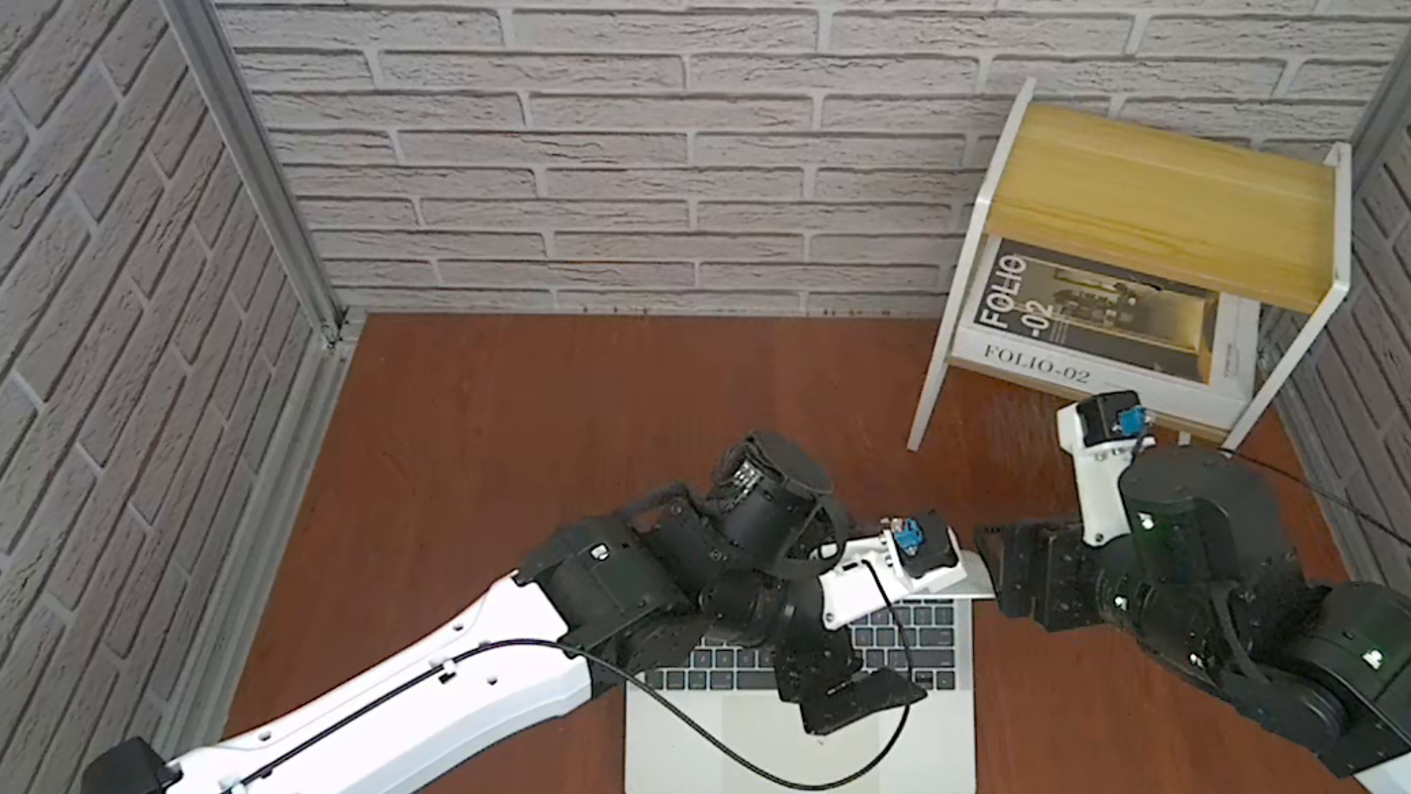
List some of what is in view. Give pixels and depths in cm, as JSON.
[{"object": "Folio 02 book", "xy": [1045, 311], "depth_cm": 96.2}]
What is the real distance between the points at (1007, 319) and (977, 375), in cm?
6.1
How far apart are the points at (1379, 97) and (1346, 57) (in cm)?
5.9
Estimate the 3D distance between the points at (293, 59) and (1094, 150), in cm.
79.7
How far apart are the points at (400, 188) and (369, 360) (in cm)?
21.4
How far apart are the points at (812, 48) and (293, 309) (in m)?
0.70
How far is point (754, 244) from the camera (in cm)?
118.1
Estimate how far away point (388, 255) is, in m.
1.19
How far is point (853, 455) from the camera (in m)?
1.10
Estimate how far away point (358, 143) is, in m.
1.08
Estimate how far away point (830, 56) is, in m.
1.00
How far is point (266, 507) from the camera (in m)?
1.11
